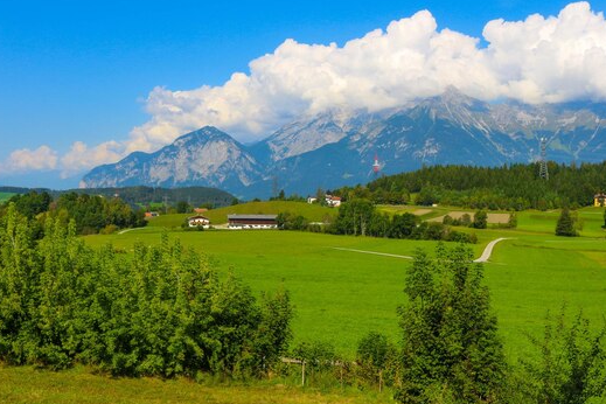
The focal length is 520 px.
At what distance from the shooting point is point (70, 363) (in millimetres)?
29349

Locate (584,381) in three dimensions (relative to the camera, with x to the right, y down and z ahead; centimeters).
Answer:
(877, 559, 1632)

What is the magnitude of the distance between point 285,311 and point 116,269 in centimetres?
1053

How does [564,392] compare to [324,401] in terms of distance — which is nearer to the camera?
[564,392]

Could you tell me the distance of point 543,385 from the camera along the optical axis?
56.1 feet

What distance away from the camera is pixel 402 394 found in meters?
25.1

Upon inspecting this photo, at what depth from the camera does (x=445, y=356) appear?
2337cm

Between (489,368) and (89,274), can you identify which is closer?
(489,368)

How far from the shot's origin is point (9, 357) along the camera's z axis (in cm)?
3012

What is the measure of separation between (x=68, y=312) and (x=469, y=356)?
2162 centimetres

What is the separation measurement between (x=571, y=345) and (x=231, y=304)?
17499 millimetres

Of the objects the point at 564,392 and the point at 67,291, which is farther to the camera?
the point at 67,291

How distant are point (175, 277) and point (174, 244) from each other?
3.40 meters

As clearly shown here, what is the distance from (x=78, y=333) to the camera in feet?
95.1

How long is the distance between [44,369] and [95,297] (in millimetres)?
5143

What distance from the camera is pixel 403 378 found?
82.3 ft

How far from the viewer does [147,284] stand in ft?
96.3

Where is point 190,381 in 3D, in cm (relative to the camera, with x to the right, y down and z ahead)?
(-613, 980, 2822)

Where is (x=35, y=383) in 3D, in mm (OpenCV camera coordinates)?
(-13418, 9118, 25797)

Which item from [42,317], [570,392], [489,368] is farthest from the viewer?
[42,317]

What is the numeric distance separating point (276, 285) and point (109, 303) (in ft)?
126

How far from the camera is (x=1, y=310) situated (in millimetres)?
29320

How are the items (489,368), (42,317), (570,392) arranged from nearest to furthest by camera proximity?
(570,392)
(489,368)
(42,317)
